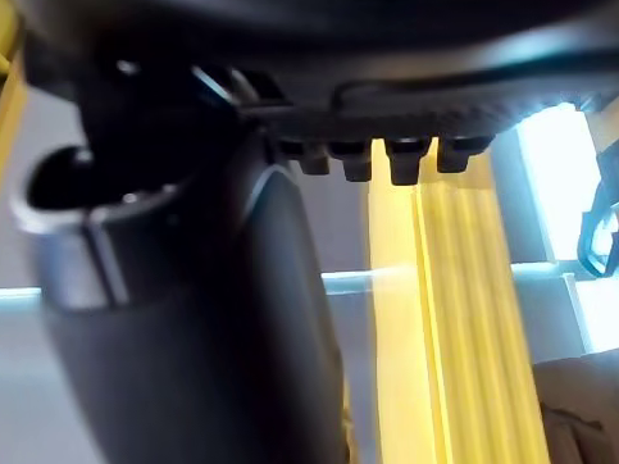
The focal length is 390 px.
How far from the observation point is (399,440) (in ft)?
0.593

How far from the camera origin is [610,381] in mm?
355

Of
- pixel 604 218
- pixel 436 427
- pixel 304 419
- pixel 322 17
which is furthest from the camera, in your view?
pixel 604 218

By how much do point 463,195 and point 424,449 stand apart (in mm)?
103

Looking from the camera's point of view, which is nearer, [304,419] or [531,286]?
[304,419]

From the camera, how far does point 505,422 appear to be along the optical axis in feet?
0.468

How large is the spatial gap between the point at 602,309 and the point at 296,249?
998 millimetres

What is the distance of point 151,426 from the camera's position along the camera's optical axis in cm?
6.5

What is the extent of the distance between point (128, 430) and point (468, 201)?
0.484 ft

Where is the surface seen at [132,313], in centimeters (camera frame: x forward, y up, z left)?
(5.8, -1.2, 2.5)

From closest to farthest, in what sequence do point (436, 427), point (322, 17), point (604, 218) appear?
1. point (322, 17)
2. point (436, 427)
3. point (604, 218)

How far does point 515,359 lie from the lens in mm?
150

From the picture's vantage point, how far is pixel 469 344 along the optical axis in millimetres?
150

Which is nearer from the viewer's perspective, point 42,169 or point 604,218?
point 42,169

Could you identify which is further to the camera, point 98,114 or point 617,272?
point 617,272

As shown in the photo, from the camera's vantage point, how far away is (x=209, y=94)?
5.8cm

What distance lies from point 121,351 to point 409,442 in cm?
14.4

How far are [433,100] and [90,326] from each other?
6.1 centimetres

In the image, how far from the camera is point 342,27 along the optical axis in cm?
5.0

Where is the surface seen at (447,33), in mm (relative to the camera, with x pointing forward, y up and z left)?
(49, 26, -18)

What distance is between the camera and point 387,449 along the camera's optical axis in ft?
0.690

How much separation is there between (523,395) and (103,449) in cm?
14.4

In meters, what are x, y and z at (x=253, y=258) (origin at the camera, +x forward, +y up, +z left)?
(0.065, -0.004, 0.009)
